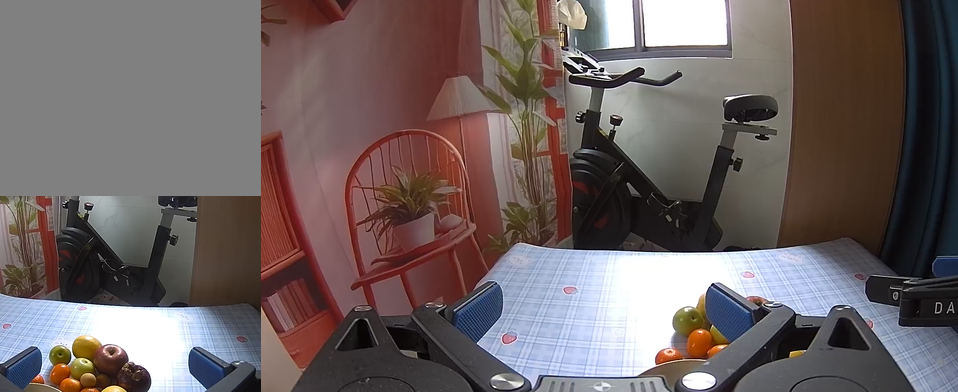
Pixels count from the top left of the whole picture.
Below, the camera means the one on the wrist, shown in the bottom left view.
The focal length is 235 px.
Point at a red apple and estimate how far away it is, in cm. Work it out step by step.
Position in the image: (111, 359)
Edges: (98, 372), (119, 346)
Size in the image = sqrt((119 - 98)^2 + (372 - 346)^2) = 33 px
Real size ≈ 6.2 cm
Depth = focal length * real size / size in the image = 235 * 6.2 / 33 = 44.2 cm
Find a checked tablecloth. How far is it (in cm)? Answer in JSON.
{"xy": [178, 335], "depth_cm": 53.8}
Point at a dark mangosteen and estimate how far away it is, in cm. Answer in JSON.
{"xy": [134, 378], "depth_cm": 36.1}
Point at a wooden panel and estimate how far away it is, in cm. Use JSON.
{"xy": [246, 209], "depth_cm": 56.1}
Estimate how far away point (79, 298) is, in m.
1.53
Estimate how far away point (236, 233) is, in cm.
60.6
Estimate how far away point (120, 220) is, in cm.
151.7
